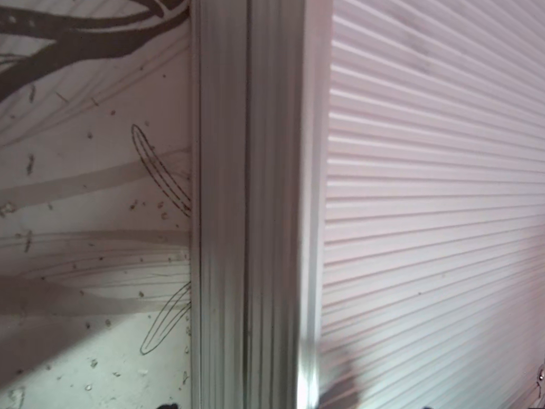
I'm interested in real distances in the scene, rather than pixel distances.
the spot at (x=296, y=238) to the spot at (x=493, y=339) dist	5.1 inches
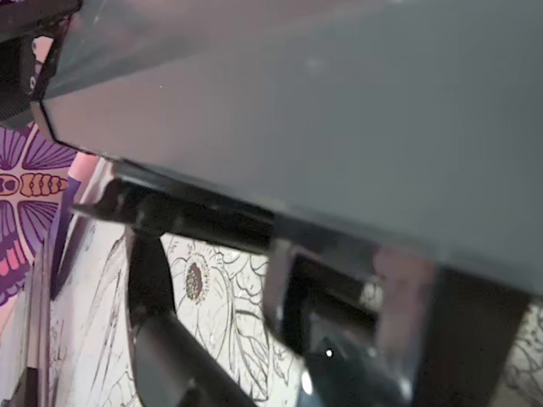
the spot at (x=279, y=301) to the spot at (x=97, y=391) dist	12.2 inches
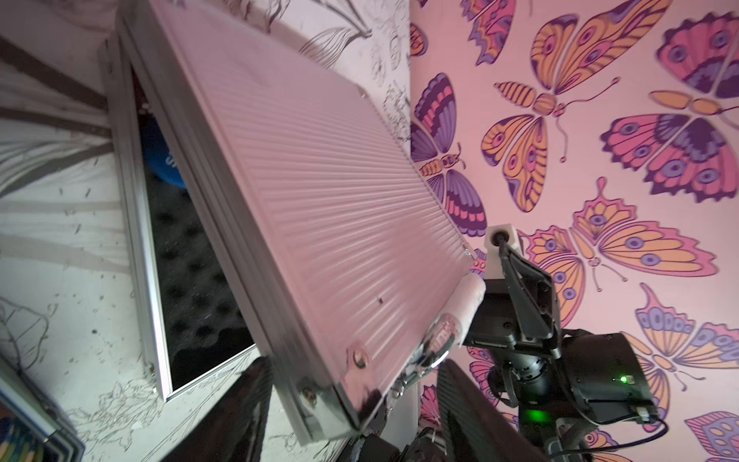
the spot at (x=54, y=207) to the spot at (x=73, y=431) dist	4.2 inches
